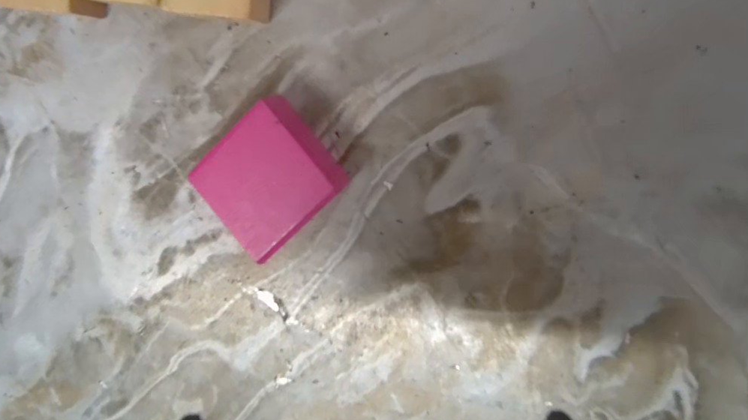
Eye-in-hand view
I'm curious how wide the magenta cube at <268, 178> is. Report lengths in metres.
Close to 0.032 metres.
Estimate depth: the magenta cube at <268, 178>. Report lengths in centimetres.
About 13.0 centimetres from the camera.
